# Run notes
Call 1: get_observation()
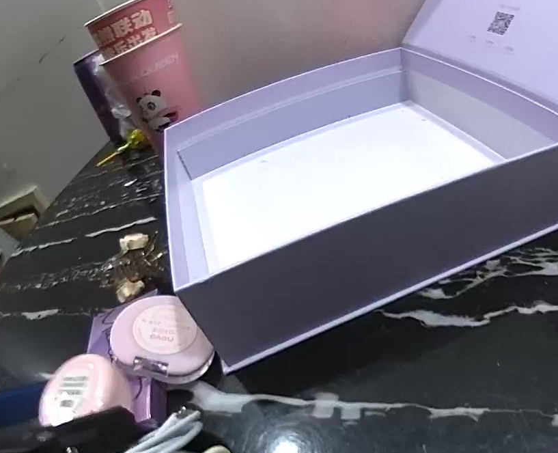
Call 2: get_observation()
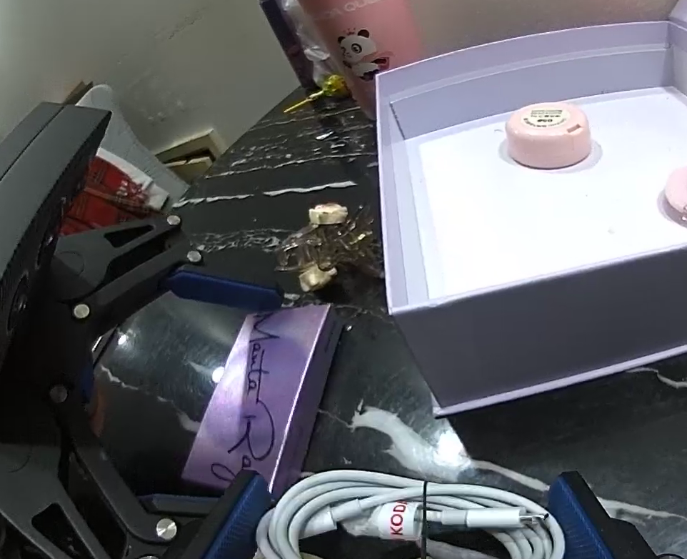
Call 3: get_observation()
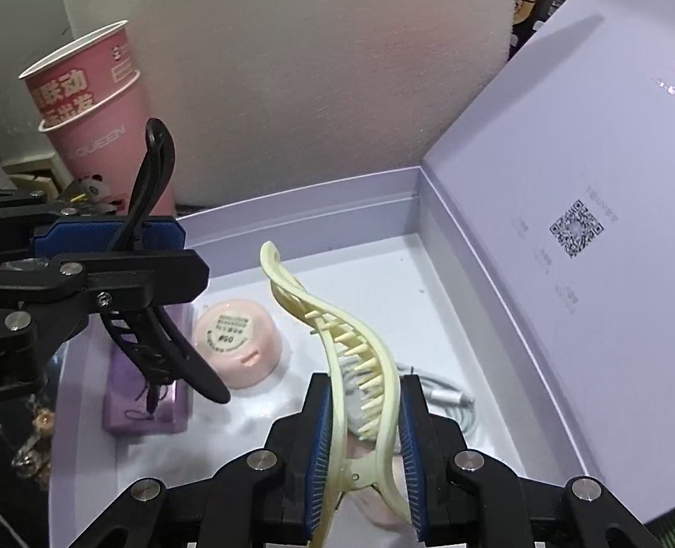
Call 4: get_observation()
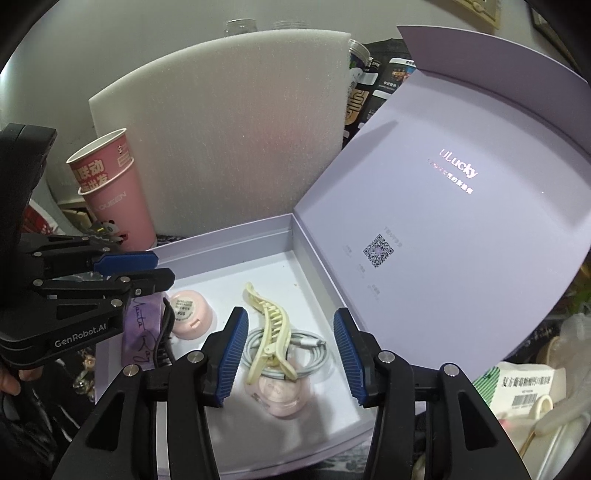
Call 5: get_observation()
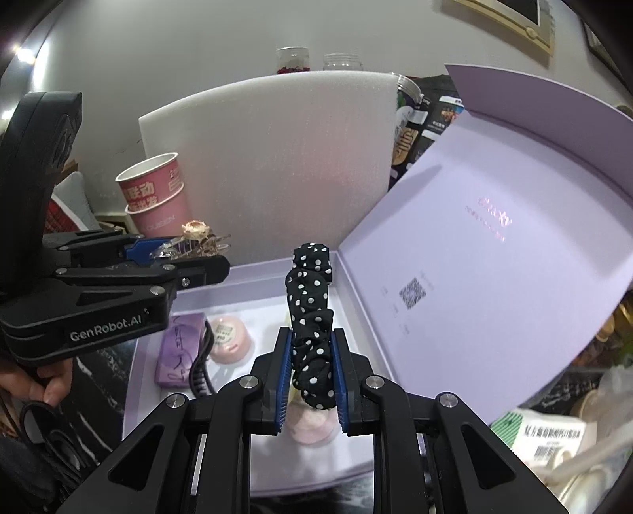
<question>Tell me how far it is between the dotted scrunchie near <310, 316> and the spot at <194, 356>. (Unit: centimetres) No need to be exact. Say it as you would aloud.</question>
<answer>seventeen centimetres</answer>
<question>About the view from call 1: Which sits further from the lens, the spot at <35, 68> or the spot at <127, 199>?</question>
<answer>the spot at <35, 68></answer>
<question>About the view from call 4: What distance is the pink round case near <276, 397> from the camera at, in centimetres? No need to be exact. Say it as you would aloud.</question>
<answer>sixteen centimetres</answer>
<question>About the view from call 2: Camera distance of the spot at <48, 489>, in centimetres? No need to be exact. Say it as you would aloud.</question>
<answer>eleven centimetres</answer>
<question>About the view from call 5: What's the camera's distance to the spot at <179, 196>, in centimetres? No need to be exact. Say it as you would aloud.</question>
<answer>twenty-six centimetres</answer>
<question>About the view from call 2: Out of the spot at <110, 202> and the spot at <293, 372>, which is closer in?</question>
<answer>the spot at <293, 372></answer>
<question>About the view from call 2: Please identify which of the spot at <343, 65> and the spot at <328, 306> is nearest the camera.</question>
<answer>the spot at <328, 306></answer>
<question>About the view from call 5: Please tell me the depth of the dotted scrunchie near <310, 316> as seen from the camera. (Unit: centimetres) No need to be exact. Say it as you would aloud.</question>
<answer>twelve centimetres</answer>
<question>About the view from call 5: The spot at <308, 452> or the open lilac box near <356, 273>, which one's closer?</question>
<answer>the spot at <308, 452></answer>
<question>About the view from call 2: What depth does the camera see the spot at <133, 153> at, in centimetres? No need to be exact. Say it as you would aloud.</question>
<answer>ninety-three centimetres</answer>
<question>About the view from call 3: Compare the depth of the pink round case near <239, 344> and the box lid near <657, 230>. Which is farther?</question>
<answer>the pink round case</answer>
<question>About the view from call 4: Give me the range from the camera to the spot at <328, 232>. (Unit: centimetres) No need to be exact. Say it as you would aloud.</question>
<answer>twenty centimetres</answer>
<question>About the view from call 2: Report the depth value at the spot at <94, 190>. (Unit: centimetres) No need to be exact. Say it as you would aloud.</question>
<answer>eighty-five centimetres</answer>
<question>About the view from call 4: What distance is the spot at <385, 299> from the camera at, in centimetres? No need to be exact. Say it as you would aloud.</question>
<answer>fourteen centimetres</answer>
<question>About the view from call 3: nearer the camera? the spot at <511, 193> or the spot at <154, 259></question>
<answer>the spot at <154, 259></answer>
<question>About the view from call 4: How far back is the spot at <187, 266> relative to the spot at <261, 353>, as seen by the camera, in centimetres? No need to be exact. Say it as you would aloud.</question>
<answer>nine centimetres</answer>
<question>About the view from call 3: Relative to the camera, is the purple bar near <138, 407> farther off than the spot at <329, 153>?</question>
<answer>no</answer>
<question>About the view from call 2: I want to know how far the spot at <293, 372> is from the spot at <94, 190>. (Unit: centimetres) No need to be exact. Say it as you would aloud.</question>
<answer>eighty-nine centimetres</answer>
